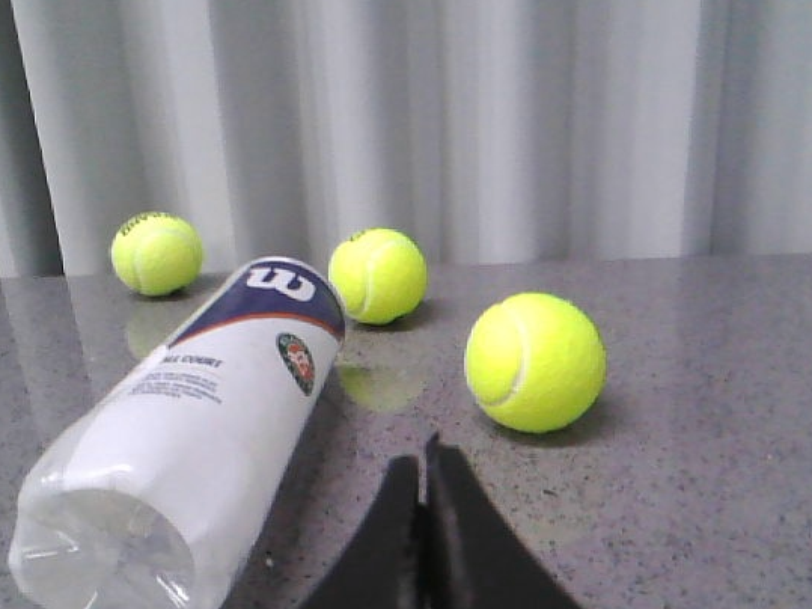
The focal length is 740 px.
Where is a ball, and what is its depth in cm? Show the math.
Position in the image: (375, 273)
Edges: (358, 232), (402, 316)
Span in the image = sqrt((402 - 358)**2 + (316 - 232)**2) = 95 px
Real span ~ 6.5 cm
Distance from the camera = focal length * real span / span in the image = 740 * 6.5 / 95 = 50.6 cm
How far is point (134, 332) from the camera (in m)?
0.528
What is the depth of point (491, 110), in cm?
63.6
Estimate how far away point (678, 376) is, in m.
0.417
